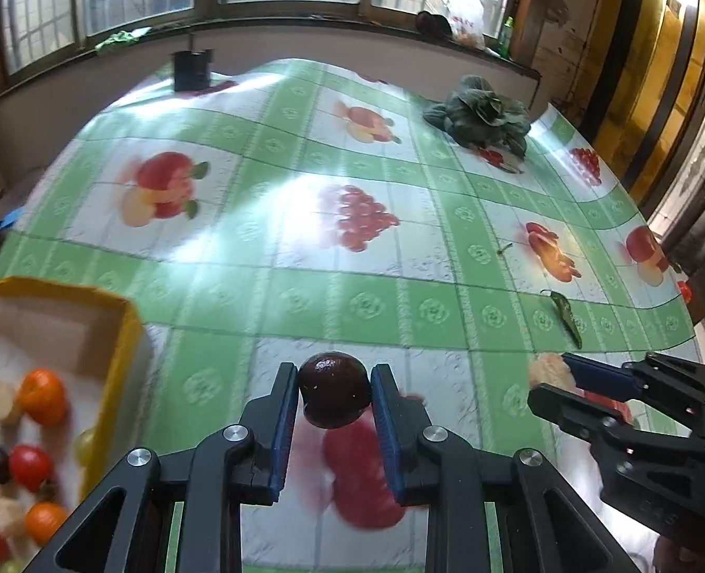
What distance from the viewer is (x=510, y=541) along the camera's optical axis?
51 millimetres

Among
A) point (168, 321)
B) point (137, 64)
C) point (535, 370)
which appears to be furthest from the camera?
point (137, 64)

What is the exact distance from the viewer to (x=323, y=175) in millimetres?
321

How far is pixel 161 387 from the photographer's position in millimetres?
163

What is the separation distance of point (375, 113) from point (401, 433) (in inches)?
18.07

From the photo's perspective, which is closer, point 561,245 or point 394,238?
point 394,238

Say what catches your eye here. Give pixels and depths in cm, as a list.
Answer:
- yellow box [125,332]: 13.8 cm
- dark plum [335,396]: 10.9 cm
- tabletop [285,207]: 28.0 cm

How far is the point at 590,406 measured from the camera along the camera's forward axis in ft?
0.373

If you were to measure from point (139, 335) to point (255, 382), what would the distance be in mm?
76

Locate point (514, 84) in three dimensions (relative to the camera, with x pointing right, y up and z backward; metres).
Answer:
(0.716, 0.879, -1.071)

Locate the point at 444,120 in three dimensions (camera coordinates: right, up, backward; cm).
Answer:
(14.8, 26.0, -44.5)

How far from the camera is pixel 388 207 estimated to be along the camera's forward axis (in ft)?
0.985

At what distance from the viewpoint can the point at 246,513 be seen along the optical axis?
0.128 metres

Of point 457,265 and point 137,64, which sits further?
point 137,64

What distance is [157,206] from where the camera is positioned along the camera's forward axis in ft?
0.793

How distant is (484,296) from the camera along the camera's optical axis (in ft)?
0.810

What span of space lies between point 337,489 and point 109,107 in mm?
485

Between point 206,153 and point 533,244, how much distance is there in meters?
0.354
